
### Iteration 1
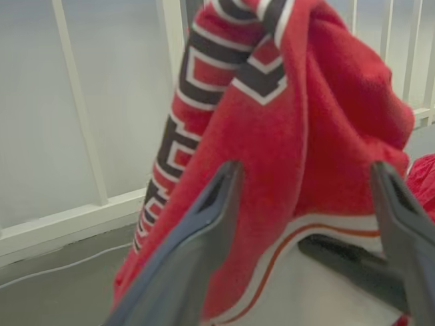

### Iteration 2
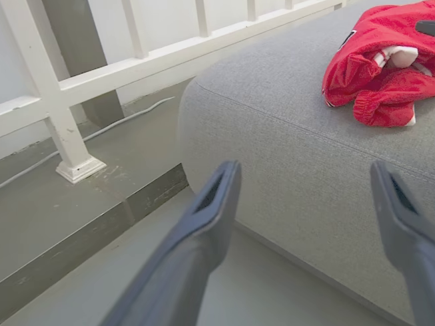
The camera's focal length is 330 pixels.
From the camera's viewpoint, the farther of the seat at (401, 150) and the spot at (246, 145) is the spot at (246, 145).
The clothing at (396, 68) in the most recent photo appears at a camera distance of 33 centimeters.
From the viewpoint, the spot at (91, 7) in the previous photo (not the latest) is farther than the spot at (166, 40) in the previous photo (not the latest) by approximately 12 centimeters.
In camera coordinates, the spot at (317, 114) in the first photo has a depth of 11 centimeters.
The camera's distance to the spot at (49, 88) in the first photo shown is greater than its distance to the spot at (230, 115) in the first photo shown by 76 centimeters.
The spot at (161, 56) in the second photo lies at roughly 77 centimeters from the camera.
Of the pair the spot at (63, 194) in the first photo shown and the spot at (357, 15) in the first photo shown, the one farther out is the spot at (357, 15) in the first photo shown.
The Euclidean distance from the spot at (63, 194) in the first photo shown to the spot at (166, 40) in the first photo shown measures 52 centimeters.
